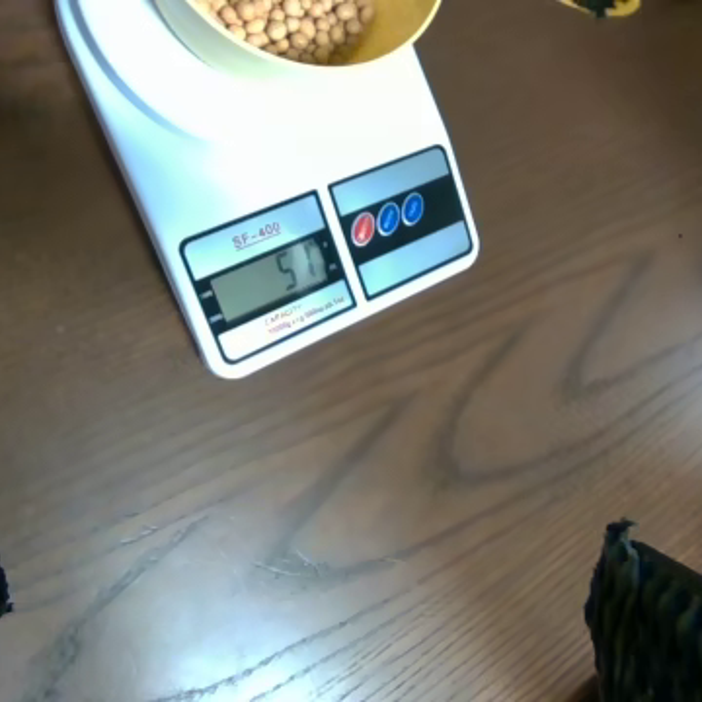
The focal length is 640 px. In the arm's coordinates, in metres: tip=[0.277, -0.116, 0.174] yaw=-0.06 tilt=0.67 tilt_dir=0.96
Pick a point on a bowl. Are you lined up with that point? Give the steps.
Bowl: pixel (199, 30)
Going straight down, the gripper lands at: (133, 472)
Error right in the picture ≈ 0.007 m
Error up in the picture ≈ 0.152 m
Picture right, in the arm's axes = (cos(yaw), sin(yaw)) = (cos(-0.06), sin(-0.06)) = (0.998, -0.060)
Picture up, in the arm's axes = (-sin(yaw), cos(yaw)) = (0.060, 0.998)
Move = error right × picture right + error up × picture up = 0.007 × (0.998, -0.060) + 0.152 × (0.060, 0.998) = (0.016, 0.151) m
Goal = tip + move = (0.277, -0.116) + (0.016, 0.151) = (0.293, 0.035) m
Distance to move = √(0.016² + 0.151²) = 0.152 m
Lined up (within 0.02 m)? 0.152 ≥ 0.02, so no
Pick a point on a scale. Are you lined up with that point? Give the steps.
Scale: pixel (293, 178)
Going straight down, the gripper lands at: (133, 472)
Error right in the picture ≈ 0.060 m
Error up in the picture ≈ 0.126 m
Picture right, in the arm's axes = (cos(yaw), sin(yaw)) = (cos(-0.06), sin(-0.06)) = (0.998, -0.060)
Picture up, in the arm's axes = (-sin(yaw), cos(yaw)) = (0.060, 0.998)
Move = error right × picture right + error up × picture up = 0.060 × (0.998, -0.060) + 0.126 × (0.060, 0.998) = (0.067, 0.122) m
Goal = tip + move = (0.277, -0.116) + (0.067, 0.122) = (0.344, 0.006) m
Distance to move = √(0.067² + 0.122²) = 0.139 m
Lined up (within 0.02 m)? 0.139 ≥ 0.02, so no
